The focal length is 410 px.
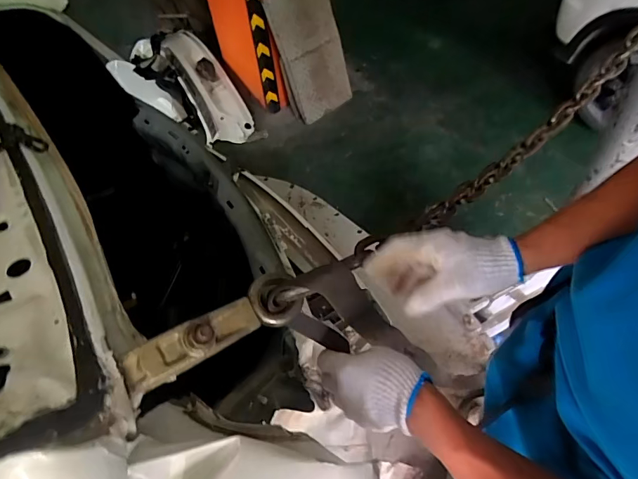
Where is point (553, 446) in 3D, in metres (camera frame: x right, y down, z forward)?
(0.229, 0.202, 0.408)

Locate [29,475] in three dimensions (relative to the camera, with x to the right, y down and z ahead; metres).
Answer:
(-0.194, 0.158, 0.274)

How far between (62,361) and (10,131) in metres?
0.352

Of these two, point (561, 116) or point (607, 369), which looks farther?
point (561, 116)

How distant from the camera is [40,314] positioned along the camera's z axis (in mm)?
388

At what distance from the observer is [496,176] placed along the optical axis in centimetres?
67.7

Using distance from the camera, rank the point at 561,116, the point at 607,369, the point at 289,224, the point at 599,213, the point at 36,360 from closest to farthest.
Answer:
the point at 607,369 < the point at 36,360 < the point at 599,213 < the point at 561,116 < the point at 289,224

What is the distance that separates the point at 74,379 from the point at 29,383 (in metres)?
0.031

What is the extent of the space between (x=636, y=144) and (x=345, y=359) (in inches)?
44.99

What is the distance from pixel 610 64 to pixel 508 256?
0.568 m

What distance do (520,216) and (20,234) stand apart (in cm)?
235.7

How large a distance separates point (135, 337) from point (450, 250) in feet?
1.087

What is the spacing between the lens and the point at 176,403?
1.381 ft

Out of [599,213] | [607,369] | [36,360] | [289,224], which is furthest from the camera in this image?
[289,224]

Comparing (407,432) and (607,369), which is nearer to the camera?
(607,369)

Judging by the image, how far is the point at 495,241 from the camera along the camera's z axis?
1.462ft

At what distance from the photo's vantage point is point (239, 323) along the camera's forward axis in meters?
0.436

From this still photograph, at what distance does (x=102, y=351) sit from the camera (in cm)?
36.4

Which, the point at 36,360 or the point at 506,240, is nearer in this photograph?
the point at 36,360

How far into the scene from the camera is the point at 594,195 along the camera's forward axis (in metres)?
0.441

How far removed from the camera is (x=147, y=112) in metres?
1.192

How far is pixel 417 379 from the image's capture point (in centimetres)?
42.8

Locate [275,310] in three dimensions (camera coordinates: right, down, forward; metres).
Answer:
(-0.049, 0.079, 0.461)
